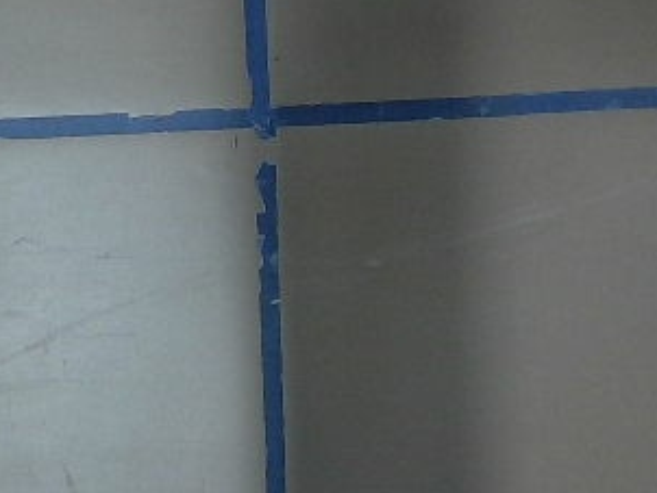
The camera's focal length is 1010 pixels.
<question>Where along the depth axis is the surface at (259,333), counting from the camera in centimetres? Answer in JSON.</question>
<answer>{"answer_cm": 49.9}</answer>
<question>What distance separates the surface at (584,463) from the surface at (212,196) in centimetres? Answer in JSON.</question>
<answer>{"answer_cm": 23.2}</answer>
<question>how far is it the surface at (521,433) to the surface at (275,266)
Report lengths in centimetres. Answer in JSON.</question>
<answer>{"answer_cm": 15.1}</answer>
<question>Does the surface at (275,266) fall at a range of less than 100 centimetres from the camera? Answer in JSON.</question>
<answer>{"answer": true}</answer>
